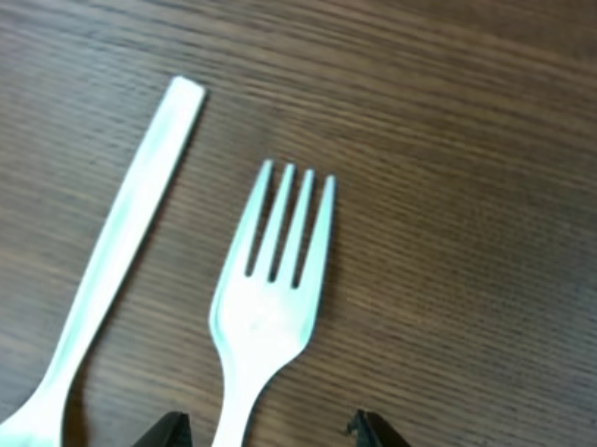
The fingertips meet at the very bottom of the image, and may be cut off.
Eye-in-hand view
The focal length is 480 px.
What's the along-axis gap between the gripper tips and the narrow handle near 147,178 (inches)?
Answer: about 2.4 in
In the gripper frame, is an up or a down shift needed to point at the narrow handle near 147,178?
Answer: up
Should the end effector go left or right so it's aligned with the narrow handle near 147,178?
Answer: left
